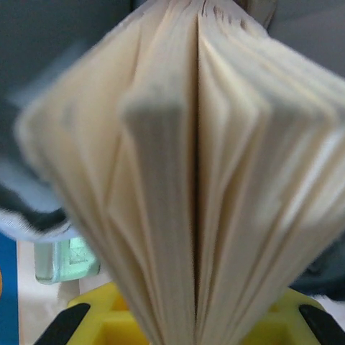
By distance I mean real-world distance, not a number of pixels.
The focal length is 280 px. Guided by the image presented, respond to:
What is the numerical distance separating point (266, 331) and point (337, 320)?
0.642 ft

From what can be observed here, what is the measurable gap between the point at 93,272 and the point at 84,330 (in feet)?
1.95

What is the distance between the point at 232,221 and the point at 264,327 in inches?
0.99

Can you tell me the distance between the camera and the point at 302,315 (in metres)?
0.06

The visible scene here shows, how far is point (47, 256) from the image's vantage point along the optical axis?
23.92 inches

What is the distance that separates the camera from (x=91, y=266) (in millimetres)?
594

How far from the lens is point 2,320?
66.3 cm

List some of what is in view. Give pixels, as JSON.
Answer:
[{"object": "thick book", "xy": [199, 143]}]

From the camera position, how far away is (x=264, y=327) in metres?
0.06

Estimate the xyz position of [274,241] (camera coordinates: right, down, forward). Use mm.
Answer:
(20, 13, 54)

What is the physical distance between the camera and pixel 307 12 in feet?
0.75

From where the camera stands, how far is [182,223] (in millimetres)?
54

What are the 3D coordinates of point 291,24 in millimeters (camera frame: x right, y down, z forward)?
(104, -130, 239)

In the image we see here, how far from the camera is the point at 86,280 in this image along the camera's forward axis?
68.4 centimetres

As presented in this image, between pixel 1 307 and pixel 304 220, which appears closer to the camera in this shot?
pixel 304 220

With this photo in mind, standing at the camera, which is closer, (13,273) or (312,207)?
(312,207)
